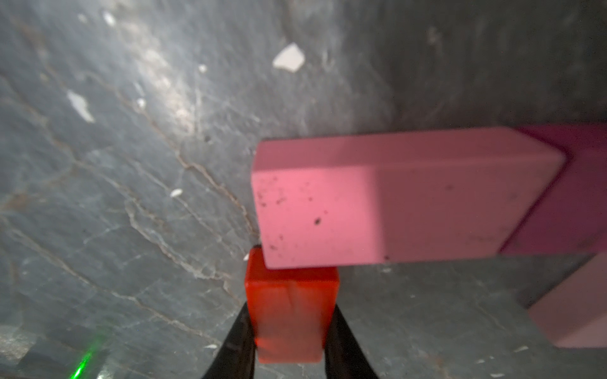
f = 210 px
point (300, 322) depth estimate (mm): 77
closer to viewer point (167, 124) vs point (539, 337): point (167, 124)
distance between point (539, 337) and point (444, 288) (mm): 89
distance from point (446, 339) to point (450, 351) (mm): 19
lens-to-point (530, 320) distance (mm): 109
